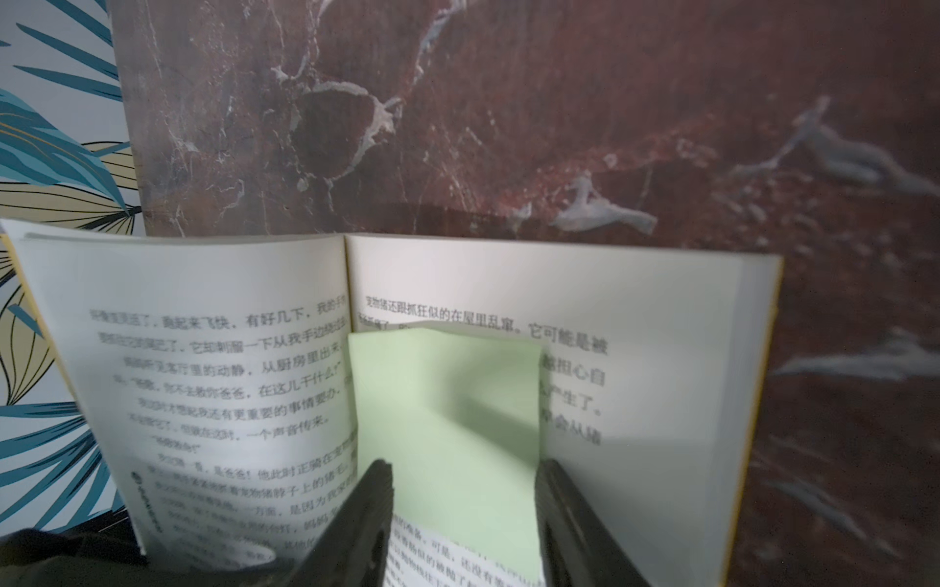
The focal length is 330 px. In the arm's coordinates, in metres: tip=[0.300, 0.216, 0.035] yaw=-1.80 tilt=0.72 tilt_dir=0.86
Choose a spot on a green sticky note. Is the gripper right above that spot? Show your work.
Green sticky note: pixel (445, 390)
Where the gripper would land: (488, 454)
Error right in the image ≈ -0.015 m
Error up in the image ≈ 0.016 m
Image right, in the arm's axes = (cos(yaw), sin(yaw)) = (cos(-1.80), sin(-1.80)) = (-0.227, -0.974)
Image up, in the arm's axes = (-sin(yaw), cos(yaw)) = (0.974, -0.227)
Move = error right * image right + error up * image up = -0.015 * (-0.227, -0.974) + 0.016 * (0.974, -0.227) = (0.019, 0.011) m
Goal = tip + move = (0.300, 0.216) + (0.019, 0.011) = (0.319, 0.227) m
Distance to move = sqrt(0.019^2 + 0.011^2) = 0.022 m
Lined up (within 0.02 m)? 0.022 >= 0.02, so no
